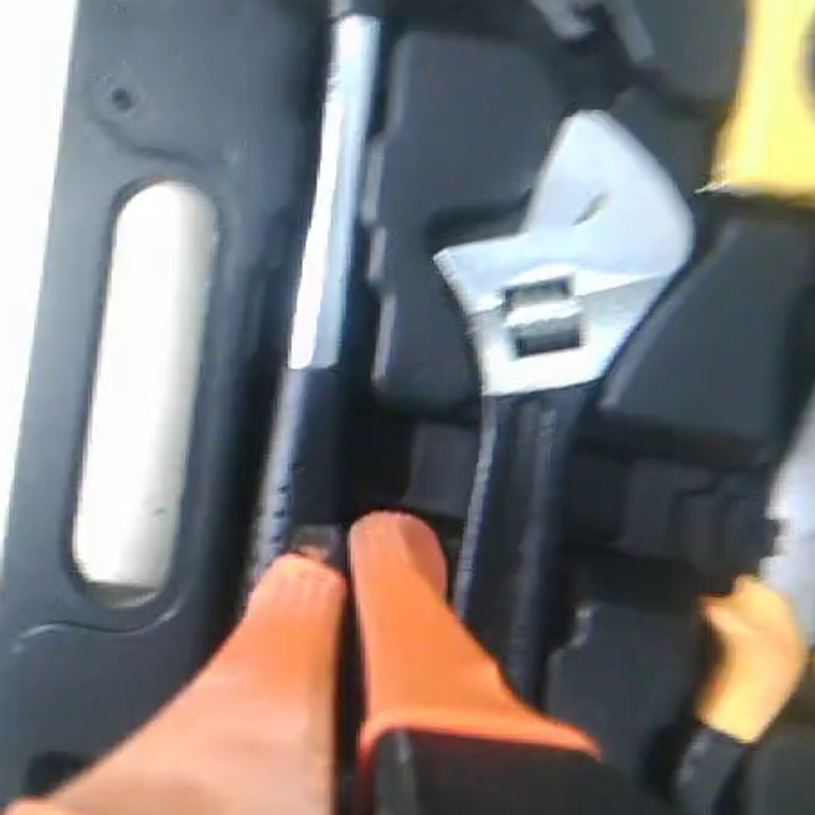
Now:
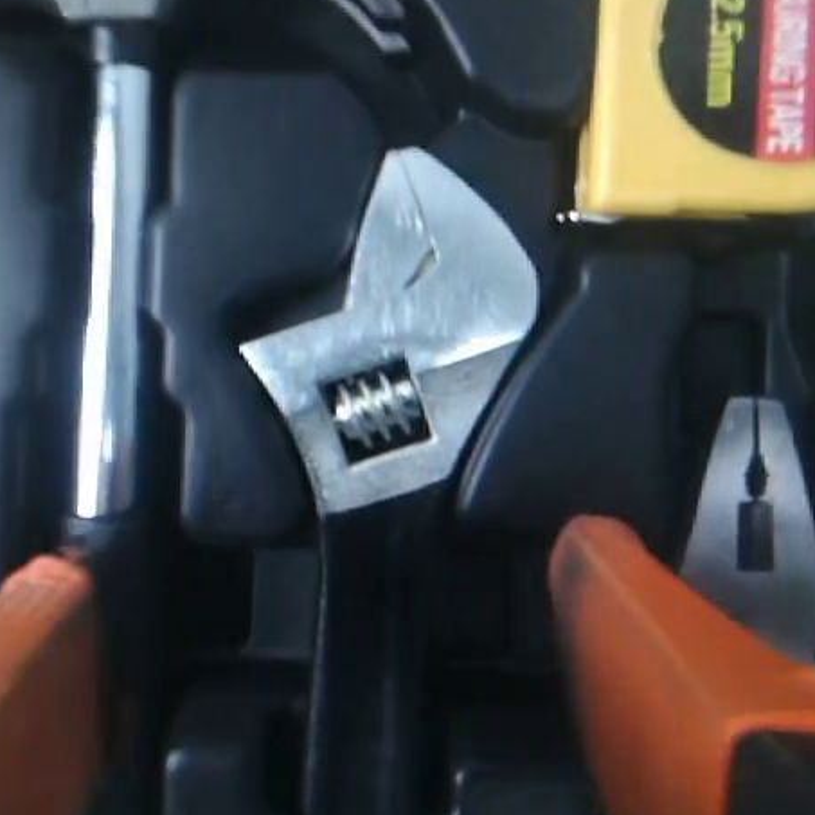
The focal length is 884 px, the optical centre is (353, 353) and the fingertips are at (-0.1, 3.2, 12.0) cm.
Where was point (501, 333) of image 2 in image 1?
[651, 272]
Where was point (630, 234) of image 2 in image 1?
[763, 208]
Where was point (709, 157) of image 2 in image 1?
out of view
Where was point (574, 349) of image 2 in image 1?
[711, 294]
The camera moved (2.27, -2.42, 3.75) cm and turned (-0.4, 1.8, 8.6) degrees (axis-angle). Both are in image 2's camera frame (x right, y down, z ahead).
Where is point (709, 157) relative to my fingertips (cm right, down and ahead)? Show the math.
Same point in image 1: out of view, so can't triangulate
Estimated depth ≈ 13.8 cm
Right of the camera = (x − centre x) × depth ÷ focal length = (709 − 353) × 13.8 ÷ 884 = 5.6 cm
Down from the camera = (y − centre y) × depth ÷ focal length = (157 − 353) × 13.8 ÷ 884 = -3.1 cm
From the fingertips = (right, down, depth) − fingertips = (5.6, -3.1, 13.8) − (-0.1, 3.2, 12.0) = (5.7, -6.3, 1.8) cm
If I closed now, would that point be between the fingertips? no
